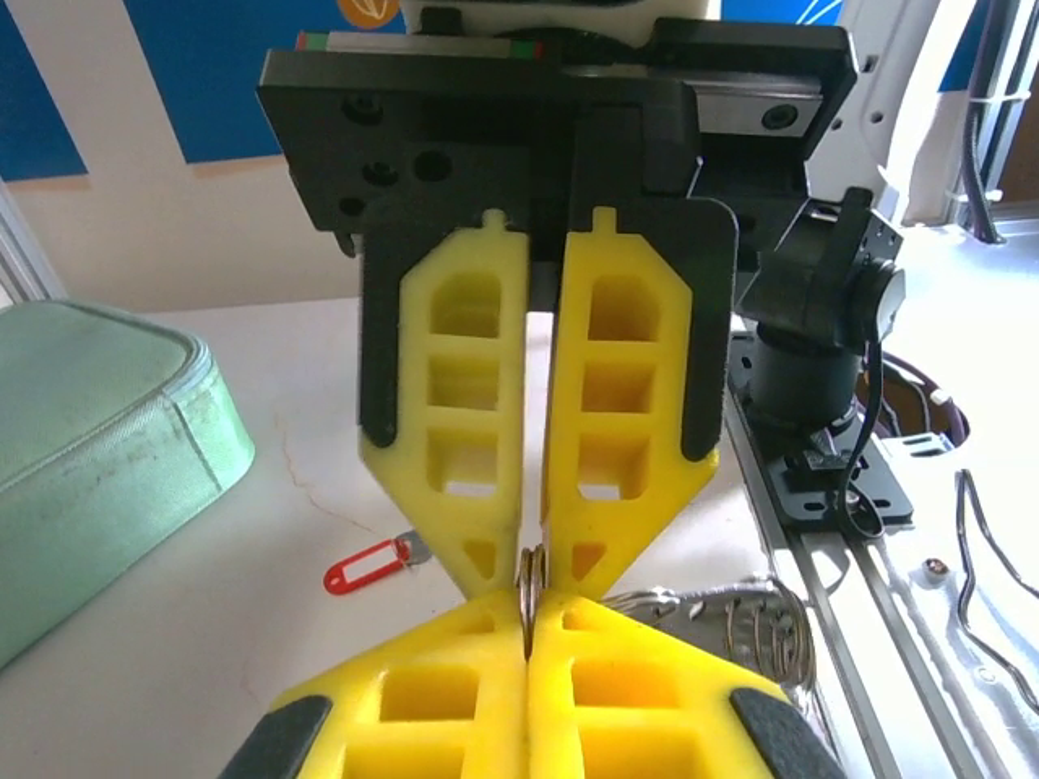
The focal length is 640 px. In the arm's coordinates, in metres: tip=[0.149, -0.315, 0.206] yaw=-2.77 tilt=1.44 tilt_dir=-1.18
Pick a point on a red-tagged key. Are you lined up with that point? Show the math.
Red-tagged key: pixel (361, 568)
Going straight down, the gripper lands: below the picture
Offset right in the picture ≈ -0.115 m
Offset up in the picture ≈ 0.181 m
Picture right, in the arm's axes = (cos(yaw), sin(yaw)) = (cos(-2.77), sin(-2.77)) = (-0.932, -0.363)
Picture up, in the arm's axes = (-sin(yaw), cos(yaw)) = (0.363, -0.932)
Move = offset right × picture right + offset up × picture up = -0.115 × (-0.932, -0.363) + 0.181 × (0.363, -0.932) = (0.173, -0.127) m
Goal = tip + move = (0.149, -0.315) + (0.173, -0.127) = (0.322, -0.442) m
Distance to move = √(0.173² + (-0.127)²) = 0.215 m
Lined up (within 0.02 m)? 0.215 ≥ 0.02, so no
